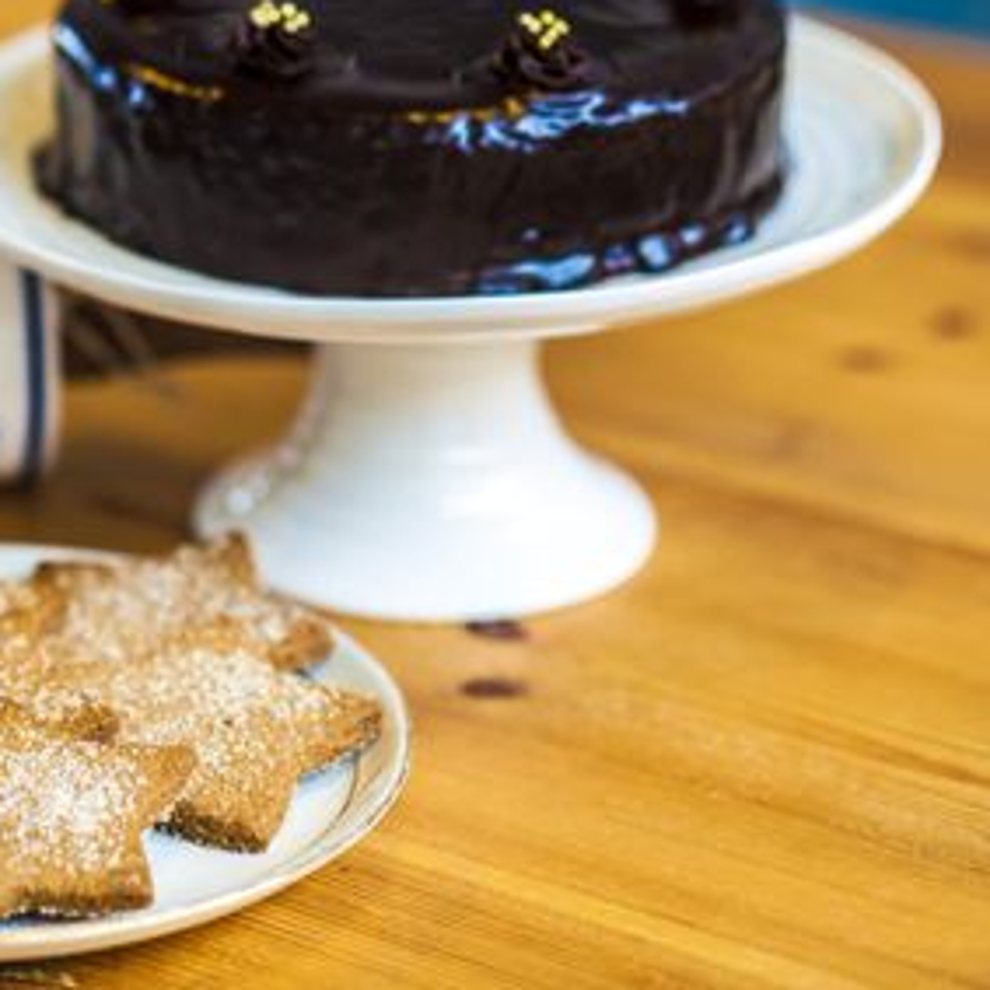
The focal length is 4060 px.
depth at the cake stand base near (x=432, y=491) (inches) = 45.4
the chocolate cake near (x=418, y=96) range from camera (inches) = 42.6
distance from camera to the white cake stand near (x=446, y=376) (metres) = 1.150
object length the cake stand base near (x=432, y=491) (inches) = 4.8
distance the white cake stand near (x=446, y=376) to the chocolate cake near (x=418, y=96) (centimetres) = 10.1
